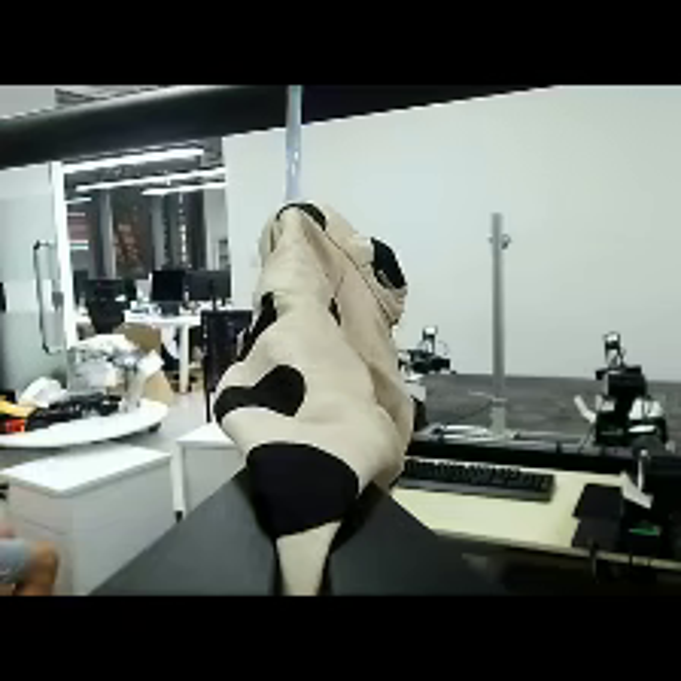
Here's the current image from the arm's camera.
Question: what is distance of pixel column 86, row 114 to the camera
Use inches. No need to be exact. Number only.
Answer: 17

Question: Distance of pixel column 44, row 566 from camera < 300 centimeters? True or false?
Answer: true

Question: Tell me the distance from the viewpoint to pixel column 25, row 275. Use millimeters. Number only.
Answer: 5951

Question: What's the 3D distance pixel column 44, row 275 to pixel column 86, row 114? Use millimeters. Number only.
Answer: 5896

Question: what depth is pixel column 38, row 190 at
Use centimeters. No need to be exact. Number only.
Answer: 588

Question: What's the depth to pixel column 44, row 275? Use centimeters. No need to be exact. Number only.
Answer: 594

